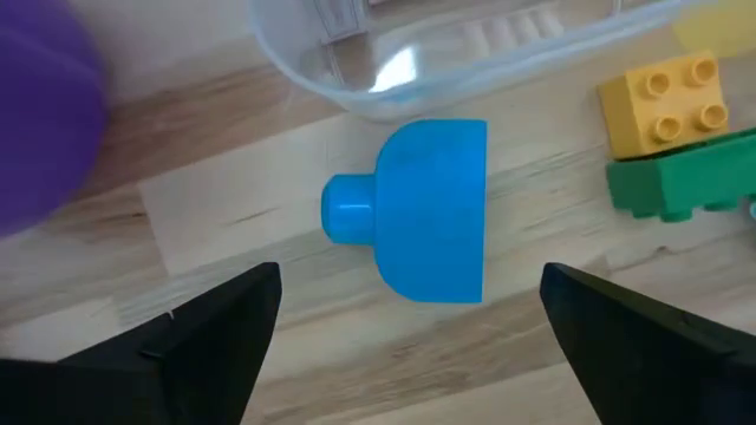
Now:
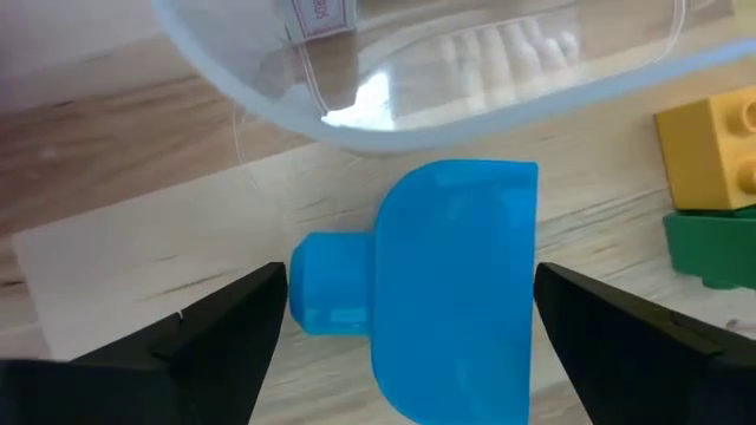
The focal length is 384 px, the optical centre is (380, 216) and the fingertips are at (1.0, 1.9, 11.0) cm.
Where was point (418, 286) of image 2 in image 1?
[404, 204]
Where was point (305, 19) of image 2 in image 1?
[329, 26]
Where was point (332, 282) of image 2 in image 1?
[349, 203]
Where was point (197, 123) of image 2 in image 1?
[254, 104]
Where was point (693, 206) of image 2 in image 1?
[624, 155]
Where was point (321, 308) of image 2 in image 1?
[342, 225]
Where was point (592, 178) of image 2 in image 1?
[549, 137]
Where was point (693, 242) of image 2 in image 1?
[623, 182]
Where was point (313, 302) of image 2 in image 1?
[337, 221]
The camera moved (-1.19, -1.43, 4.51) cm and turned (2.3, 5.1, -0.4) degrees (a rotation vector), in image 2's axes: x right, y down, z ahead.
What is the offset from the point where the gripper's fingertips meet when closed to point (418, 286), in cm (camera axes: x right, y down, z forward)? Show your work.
Match in image 1: (404, 204)
Lens distortion: small
With the camera's turn undone = (404, 204) rotated by (-2.3, -5.1, 0.4) degrees = (370, 219)
Parallax in y = 219 - 286 = -67 px
Pixels from centre = 219 - 216 = 3 px
Depth = (focal length * move down - pixels from centre * move ahead) / parallax = (384 * (-1.43) - 3 * 4.51) / (-67) = (-549.12 - 13.53) / (-67) = -562.65 / (-67) = 8.4 cm
Right of the camera = (x - centre x) * depth / focal length = (418 - 380) * 8.4 / 384 = 0.8 cm
Down from the camera = (y - centre y) * depth / focal length = (286 - 216) * 8.4 / 384 = 1.5 cm
From the fingertips = (right, down, depth) - fingertips = (0.8, 1.5, 8.4) - (1.0, 1.9, 11.0) = (-0.2, -0.4, -2.6) cm
Is that point where the fingertips would close? maybe
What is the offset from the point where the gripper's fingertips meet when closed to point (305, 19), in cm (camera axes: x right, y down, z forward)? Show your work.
Match in image 1: (329, 26)
Lens distortion: small
With the camera's turn undone = (329, 26) rotated by (-2.3, -5.1, 0.4) degrees = (296, 42)
Parallax in y = 42 - 19 = 23 px
Pixels from centre = 42 - 216 = -174 px
Depth = (focal length * move down - pixels from centre * move ahead) / parallax = (384 * (-1.43) - (-174) * 4.51) / 23 = (-549.12 - (-784.74)) / 23 = 235.62 / 23 = 10.2 cm
Right of the camera = (x - centre x) * depth / focal length = (305 - 380) * 10.2 / 384 = -2.0 cm
Down from the camera = (y - centre y) * depth / focal length = (19 - 216) * 10.2 / 384 = -5.2 cm
From the fingertips = (right, down, depth) - fingertips = (-2.0, -5.2, 10.2) - (1.0, 1.9, 11.0) = (-3.0, -7.1, -0.8) cm
Is that point where the fingertips would close? no
